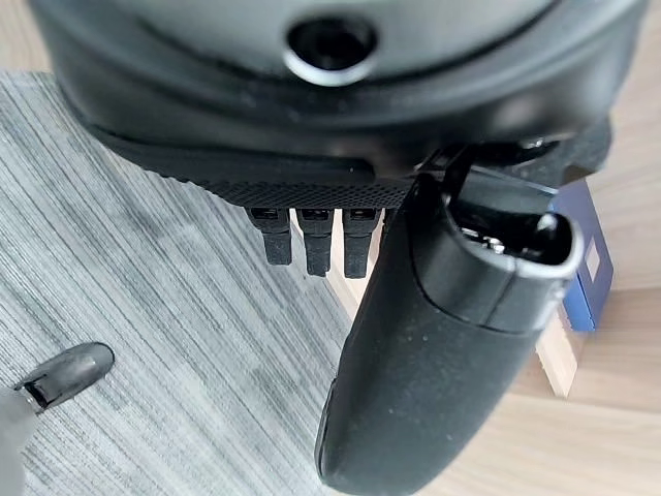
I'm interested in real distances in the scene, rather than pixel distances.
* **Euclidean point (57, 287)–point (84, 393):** 0.165 m
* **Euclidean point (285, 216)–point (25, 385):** 0.551 m
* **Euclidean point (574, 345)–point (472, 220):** 0.613 m
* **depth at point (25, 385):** 0.433 m
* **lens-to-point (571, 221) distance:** 0.061 m
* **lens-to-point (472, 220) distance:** 0.061 m
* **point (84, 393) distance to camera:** 0.480 m
